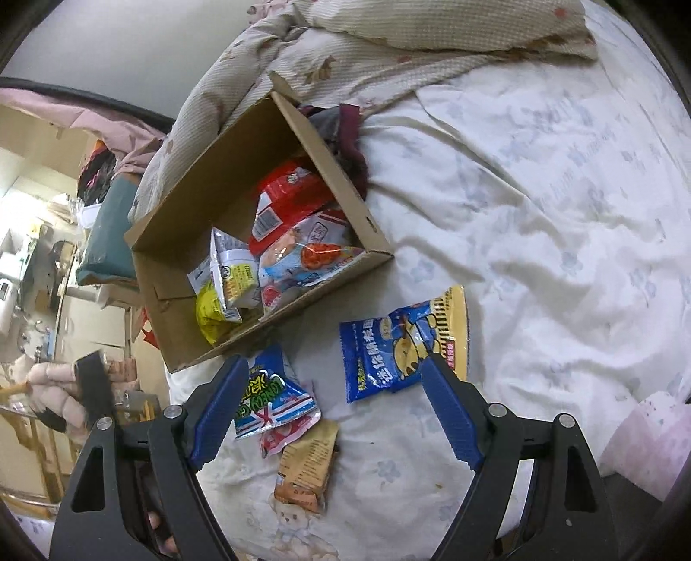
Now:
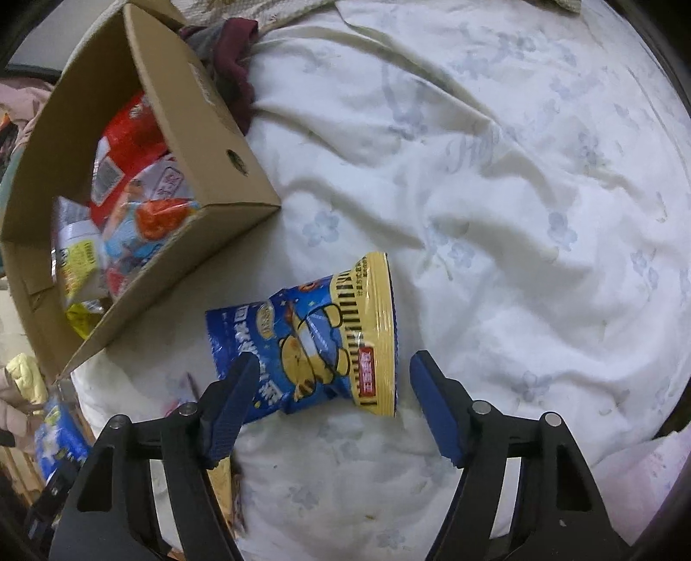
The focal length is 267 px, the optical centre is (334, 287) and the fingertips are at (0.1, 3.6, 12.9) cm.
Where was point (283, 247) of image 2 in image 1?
[397, 283]
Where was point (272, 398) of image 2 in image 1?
[385, 379]
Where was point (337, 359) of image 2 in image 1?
[433, 346]
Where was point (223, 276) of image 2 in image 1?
[351, 300]
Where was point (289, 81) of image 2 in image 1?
[393, 164]
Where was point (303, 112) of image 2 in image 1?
[407, 190]
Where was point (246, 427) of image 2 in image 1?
[356, 408]
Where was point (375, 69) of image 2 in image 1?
[451, 159]
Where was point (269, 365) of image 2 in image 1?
[385, 357]
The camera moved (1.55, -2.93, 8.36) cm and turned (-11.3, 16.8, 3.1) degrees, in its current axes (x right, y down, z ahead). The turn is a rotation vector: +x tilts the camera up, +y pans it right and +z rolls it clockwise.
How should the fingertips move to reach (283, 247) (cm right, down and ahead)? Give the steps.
Match in image 1: (397, 283)
Lens distortion: small
Corrected for the turn = (397, 283) rotated by (11.3, -16.8, -3.1) degrees = (316, 229)
Shift in x = 316 - 283 = 33 px
Pixels from centre = 316 - 334 = -18 px
Depth = (focal length × move right - pixels from centre × move ahead) / shift = (267 × 1.55 - (-18) × 8.36) / 33 = (413.85 - (-150.48)) / 33 = 564.33 / 33 = 17.1 cm
Right of the camera = (x - centre x) × depth / focal length = (283 - 334) × 17.1 / 267 = -3.3 cm
Down from the camera = (y - centre y) × depth / focal length = (247 - 287) × 17.1 / 267 = -2.6 cm
From the fingertips = (right, down, depth) - fingertips = (-3.3, -2.6, 17.1) - (0.1, 3.6, 12.9) = (-3.4, -6.2, 4.2) cm
Between the fingers? no
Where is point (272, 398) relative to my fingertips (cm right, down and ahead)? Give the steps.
Match in image 1: (385, 379)
Lens distortion: small
Corrected for the turn = (385, 379) rotated by (11.3, -16.8, -3.1) degrees = (309, 321)
Shift in y = 321 - 398 = -77 px
Pixels from centre = 321 - 287 = 34 px
Depth = (focal length × move down - pixels from centre × move ahead) / shift = (267 × (-2.93) - 34 × 8.36) / (-77) = (-782.31 - 284.24) / (-77) = -1066.55 / (-77) = 13.9 cm
Right of the camera ≈ -3.6 cm
Down from the camera ≈ 6.3 cm
From the fingertips = (right, down, depth) - fingertips = (-3.6, 6.3, 13.9) - (0.1, 3.6, 12.9) = (-3.7, 2.7, 1.0) cm
Between the fingers? no
